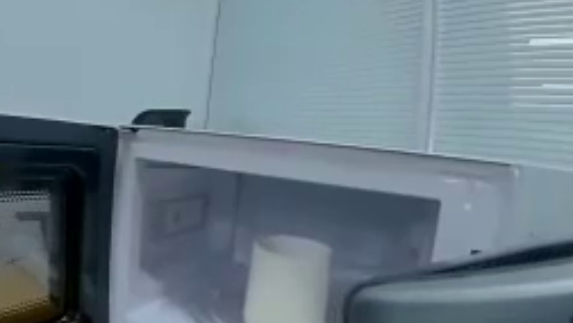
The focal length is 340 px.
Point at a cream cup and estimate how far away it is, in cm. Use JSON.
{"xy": [289, 280], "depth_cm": 32.1}
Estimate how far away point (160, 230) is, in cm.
43.9
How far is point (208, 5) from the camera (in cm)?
188.7
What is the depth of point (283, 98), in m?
1.447
